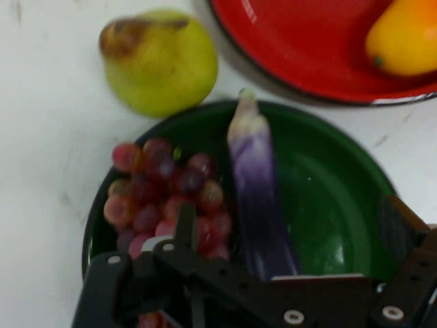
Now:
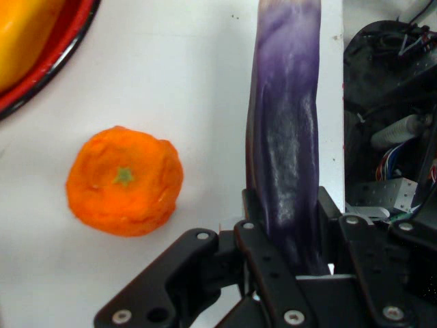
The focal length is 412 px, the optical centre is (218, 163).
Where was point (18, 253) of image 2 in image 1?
[413, 207]
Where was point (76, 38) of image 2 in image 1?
out of view
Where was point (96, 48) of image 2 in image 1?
out of view
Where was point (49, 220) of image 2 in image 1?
out of view
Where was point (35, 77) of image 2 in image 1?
out of view
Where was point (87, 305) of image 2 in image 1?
out of view
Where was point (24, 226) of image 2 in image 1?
[420, 187]
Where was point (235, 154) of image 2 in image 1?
out of view
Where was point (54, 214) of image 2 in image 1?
out of view
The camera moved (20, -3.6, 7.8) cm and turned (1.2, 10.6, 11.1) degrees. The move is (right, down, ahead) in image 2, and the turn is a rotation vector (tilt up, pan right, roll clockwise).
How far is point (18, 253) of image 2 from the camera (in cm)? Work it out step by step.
In image 1: (413, 207)
Lens distortion: small
Without the rotation = (413, 207) rotated by (-1.2, -10.6, -11.1) degrees = (332, 184)
Disparity in x = 332 - 18 = 314 px
Pixels from centre = 332 - 218 = 114 px
Depth = (focal length * move right - pixels from centre * move ahead) / disparity = (412 * 20 - 114 * 7.8) / 314 = (8240 - 889.2) / 314 = 7350.8 / 314 = 23.4 cm
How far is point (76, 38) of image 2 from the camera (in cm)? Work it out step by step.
In image 1: out of view, so can't triangulate
Depth ≈ 22.5 cm
